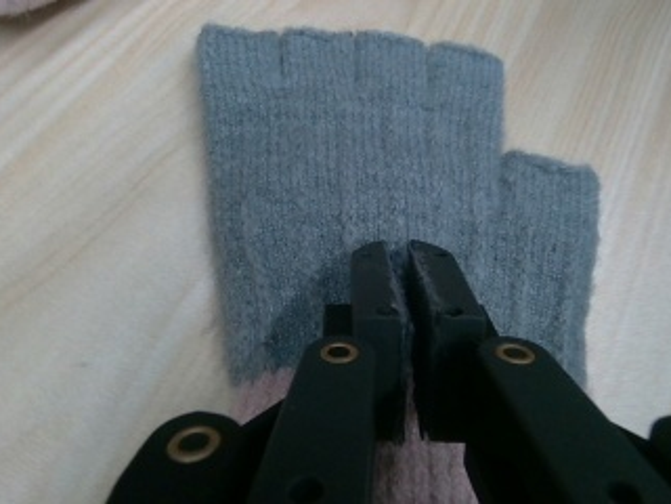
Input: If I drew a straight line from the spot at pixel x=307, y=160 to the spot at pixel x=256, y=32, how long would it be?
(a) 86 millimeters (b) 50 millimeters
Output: b
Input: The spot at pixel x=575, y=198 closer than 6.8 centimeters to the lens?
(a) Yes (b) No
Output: b
